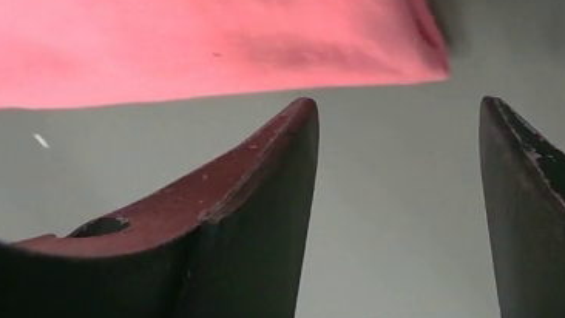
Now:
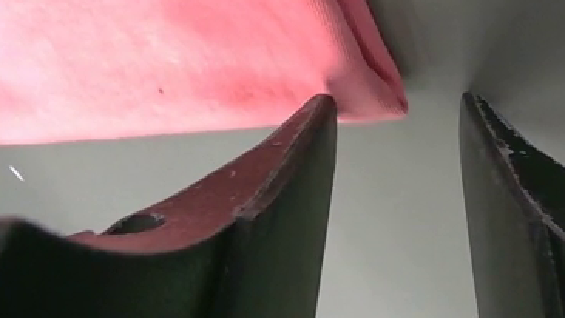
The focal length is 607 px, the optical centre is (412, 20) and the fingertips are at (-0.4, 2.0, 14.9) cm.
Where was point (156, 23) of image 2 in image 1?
out of view
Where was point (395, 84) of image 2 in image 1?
[440, 50]
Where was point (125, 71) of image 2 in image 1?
[184, 36]
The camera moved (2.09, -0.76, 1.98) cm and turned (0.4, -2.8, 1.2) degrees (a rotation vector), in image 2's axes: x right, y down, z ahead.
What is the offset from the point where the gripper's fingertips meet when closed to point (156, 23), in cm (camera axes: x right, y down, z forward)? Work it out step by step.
Same point in image 1: out of view, so can't triangulate
Depth ≈ 17.0 cm
Right of the camera = (x - centre x) · depth / focal length = (156 - 412) · 17.0 / 607 = -7.2 cm
Down from the camera = (y - centre y) · depth / focal length = (23 - 20) · 17.0 / 607 = 0.1 cm
From the fingertips = (right, down, depth) - fingertips = (-7.2, 0.1, 17.0) - (-0.4, 2.0, 14.9) = (-6.8, -1.9, 2.1) cm
Between the fingers? no
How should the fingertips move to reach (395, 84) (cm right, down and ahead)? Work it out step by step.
Same point in image 1: (440, 50)
Lens distortion: small
Corrected for the turn = (440, 50) rotated by (-0.4, 2.8, -1.2) degrees = (471, 53)
Disparity in x = 471 - 395 = 76 px
Pixels from centre = 471 - 412 = 59 px
Depth = (focal length · move right - pixels from centre · move ahead) / disparity = (607 · 2.09 - 59 · 1.98) / 76 = (1268.63 - 116.82) / 76 = 1151.81 / 76 = 15.2 cm
Right of the camera = (x - centre x) · depth / focal length = (395 - 412) · 15.2 / 607 = -0.4 cm
Down from the camera = (y - centre y) · depth / focal length = (84 - 20) · 15.2 / 607 = 1.6 cm
From the fingertips = (right, down, depth) - fingertips = (-0.4, 1.6, 15.2) - (-0.4, 2.0, 14.9) = (0.0, -0.4, 0.3) cm
Between the fingers? yes
